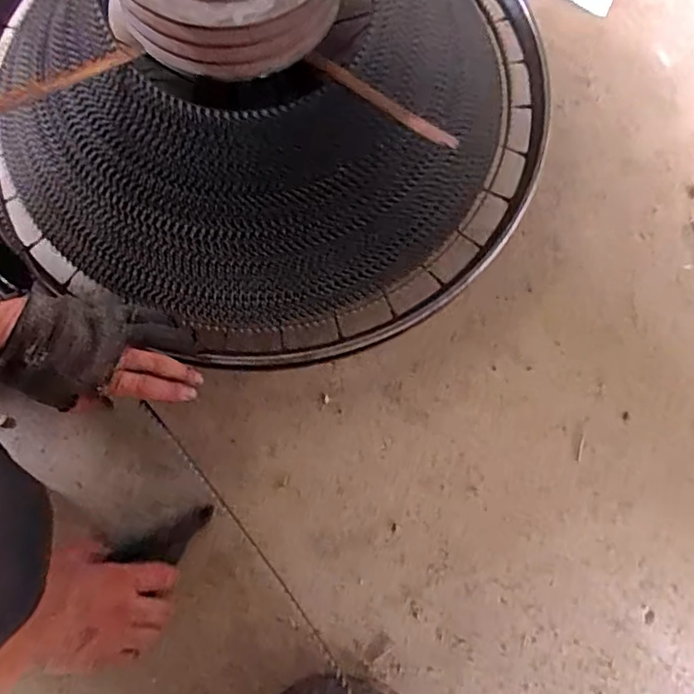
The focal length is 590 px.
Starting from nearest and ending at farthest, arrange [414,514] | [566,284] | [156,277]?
1. [156,277]
2. [414,514]
3. [566,284]

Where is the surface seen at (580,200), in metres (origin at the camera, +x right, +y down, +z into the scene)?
(0.269, -0.171, 0.700)

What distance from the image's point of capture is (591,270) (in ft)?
2.25

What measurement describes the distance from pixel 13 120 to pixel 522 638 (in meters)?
0.72

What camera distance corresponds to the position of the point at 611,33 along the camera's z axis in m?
0.77

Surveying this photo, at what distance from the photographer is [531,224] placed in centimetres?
67.7

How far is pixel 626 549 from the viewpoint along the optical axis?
2.038 feet

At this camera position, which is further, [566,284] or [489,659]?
[566,284]

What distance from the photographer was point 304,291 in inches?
22.11

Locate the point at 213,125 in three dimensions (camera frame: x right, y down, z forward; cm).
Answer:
(-11.4, -18.7, 48.3)

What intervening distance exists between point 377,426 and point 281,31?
0.38 meters

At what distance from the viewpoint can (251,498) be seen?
597mm

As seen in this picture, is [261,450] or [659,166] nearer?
[261,450]

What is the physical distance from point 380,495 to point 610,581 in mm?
237

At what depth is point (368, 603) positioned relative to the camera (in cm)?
58.4

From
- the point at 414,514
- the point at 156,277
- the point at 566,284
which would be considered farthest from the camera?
the point at 566,284

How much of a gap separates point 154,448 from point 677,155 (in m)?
0.69

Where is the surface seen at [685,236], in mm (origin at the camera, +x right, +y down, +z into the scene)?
(386, -129, 705)

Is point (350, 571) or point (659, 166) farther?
point (659, 166)

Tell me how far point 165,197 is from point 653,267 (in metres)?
0.54

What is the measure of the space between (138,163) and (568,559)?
0.56 metres

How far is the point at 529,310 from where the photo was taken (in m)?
0.67

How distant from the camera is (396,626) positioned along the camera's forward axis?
58.0 centimetres
